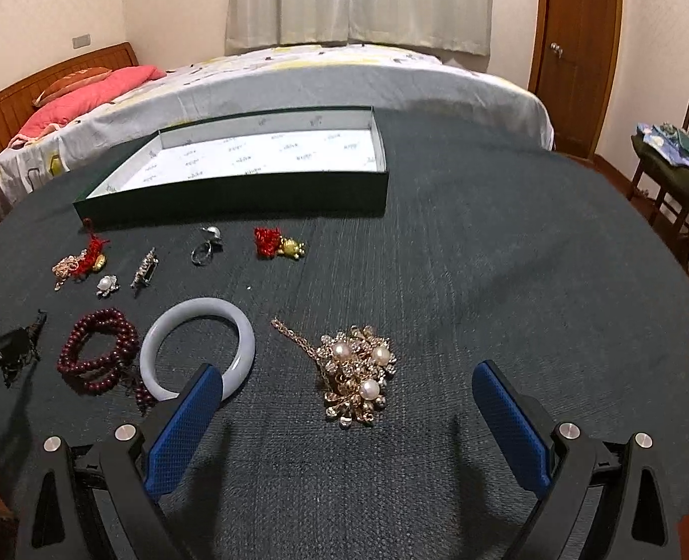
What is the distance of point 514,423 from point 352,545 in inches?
3.13

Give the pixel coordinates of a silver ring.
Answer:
[205,248]

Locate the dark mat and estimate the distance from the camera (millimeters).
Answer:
(494, 271), 193 millimeters

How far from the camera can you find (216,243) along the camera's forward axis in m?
0.21

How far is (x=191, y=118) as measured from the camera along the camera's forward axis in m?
0.57

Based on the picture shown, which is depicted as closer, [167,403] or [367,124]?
[167,403]

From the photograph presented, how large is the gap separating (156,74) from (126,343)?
1855mm

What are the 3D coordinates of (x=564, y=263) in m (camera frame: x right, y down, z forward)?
(0.173, -0.013, 0.199)

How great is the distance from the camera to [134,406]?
127 mm

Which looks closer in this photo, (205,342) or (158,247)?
(205,342)

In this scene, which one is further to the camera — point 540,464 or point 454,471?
point 454,471

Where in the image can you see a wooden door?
(580, 44)

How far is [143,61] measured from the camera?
147.3cm

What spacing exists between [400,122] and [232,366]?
433 mm

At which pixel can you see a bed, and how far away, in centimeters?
[292, 75], 52.3 centimeters

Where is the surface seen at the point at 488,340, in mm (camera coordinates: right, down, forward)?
(79, 33, 155)

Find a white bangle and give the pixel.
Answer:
(197, 346)

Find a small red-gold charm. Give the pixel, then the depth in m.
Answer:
[278,242], 0.209 m

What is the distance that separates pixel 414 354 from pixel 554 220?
0.21 meters

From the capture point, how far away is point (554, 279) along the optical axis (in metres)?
0.19

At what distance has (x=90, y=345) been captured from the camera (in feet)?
0.49

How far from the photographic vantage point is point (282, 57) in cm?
91.7

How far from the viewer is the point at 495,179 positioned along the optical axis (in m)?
0.29
